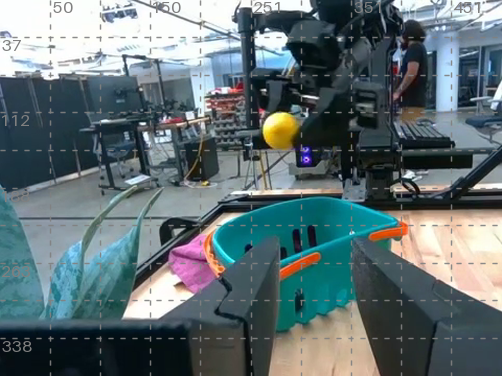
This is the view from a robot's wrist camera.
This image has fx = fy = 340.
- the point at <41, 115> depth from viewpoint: 4.370 m
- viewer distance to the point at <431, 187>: 0.721 m
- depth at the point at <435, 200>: 0.649 m
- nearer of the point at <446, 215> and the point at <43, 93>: the point at <446, 215>
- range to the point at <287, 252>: 0.541 m
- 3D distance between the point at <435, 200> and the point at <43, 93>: 4.854 m
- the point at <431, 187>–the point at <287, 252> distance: 0.404 m
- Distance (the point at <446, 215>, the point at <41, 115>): 4.850 m
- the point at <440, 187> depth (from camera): 0.715 m
